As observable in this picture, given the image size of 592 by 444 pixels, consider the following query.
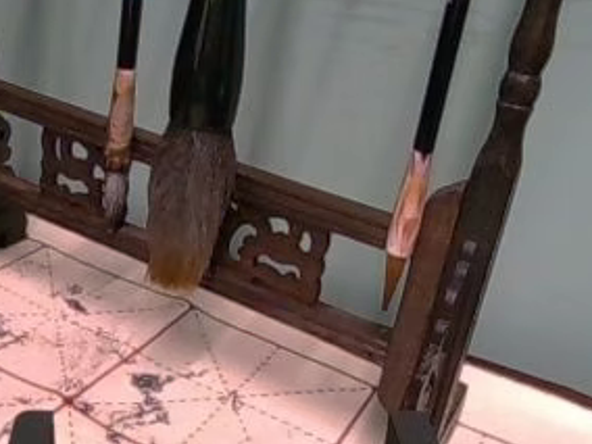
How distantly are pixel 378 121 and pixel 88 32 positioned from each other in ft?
0.584

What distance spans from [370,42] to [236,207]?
12.6 centimetres

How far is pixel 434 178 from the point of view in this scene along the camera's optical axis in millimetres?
414

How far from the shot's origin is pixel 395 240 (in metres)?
0.292

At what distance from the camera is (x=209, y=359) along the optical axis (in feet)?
1.276

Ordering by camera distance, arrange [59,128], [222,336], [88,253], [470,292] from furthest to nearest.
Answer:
1. [88,253]
2. [222,336]
3. [59,128]
4. [470,292]

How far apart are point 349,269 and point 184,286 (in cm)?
12.8

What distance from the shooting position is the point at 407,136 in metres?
0.412

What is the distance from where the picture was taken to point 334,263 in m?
0.434

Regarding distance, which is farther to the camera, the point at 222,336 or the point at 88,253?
the point at 88,253

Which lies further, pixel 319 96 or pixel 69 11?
pixel 69 11

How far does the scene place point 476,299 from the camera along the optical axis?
11.45 inches

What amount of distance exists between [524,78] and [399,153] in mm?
154

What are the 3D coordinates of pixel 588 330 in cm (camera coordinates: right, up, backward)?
(13.5, -5.0, -40.9)

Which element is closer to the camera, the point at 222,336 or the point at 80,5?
the point at 222,336

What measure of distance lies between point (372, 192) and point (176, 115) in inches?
6.26

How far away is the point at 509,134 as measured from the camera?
273 millimetres

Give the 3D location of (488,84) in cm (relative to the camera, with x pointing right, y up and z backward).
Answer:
(8.7, 6.4, -38.9)

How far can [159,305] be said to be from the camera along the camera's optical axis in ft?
1.392

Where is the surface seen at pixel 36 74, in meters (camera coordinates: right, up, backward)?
(-0.160, 0.091, -0.488)

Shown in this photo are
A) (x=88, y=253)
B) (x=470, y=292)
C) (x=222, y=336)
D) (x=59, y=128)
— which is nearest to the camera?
(x=470, y=292)

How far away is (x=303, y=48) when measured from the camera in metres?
0.417

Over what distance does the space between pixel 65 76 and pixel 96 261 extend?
0.117m
